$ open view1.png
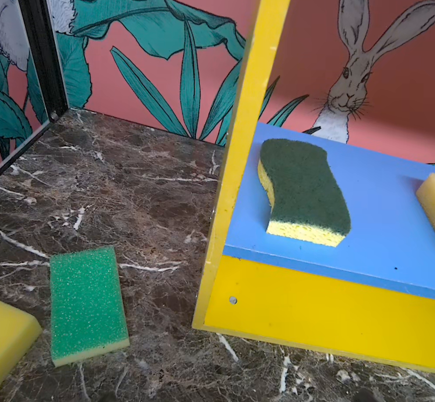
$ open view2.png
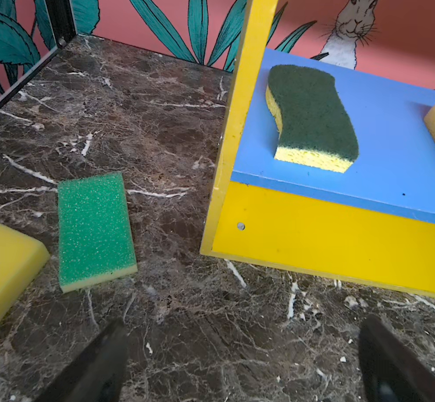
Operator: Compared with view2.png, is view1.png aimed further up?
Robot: yes
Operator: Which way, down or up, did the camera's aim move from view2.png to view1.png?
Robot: up
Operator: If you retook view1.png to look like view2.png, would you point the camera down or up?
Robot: down
